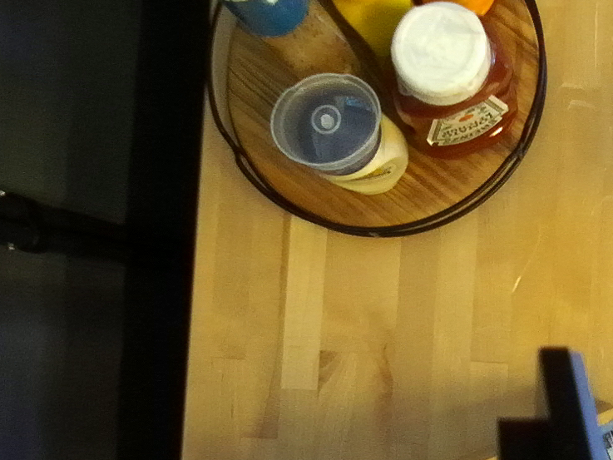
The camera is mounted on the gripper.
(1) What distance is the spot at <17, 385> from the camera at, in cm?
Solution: Approximately 75.2 cm.
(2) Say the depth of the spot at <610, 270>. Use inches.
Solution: Looks like 23.9 in.
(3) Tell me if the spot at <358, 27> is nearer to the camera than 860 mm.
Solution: yes
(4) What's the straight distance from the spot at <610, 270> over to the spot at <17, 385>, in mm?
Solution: Somewhere around 483 mm.
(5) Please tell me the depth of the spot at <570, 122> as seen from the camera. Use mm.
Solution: 628 mm or so.
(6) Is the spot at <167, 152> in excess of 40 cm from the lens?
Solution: yes
